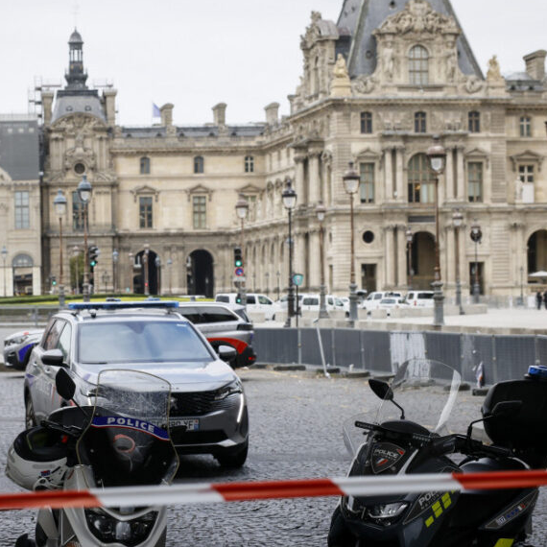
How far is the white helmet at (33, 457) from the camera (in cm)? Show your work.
Opposite edges: (35, 426), (35, 489)
True size ~ 27.9 cm
Apparent size = 489 - 426 = 63 px
Focal length ~ 1180 px
Depth = focal length * true size / apparent size = 1180 * 27.9 / 63 = 522.6 cm
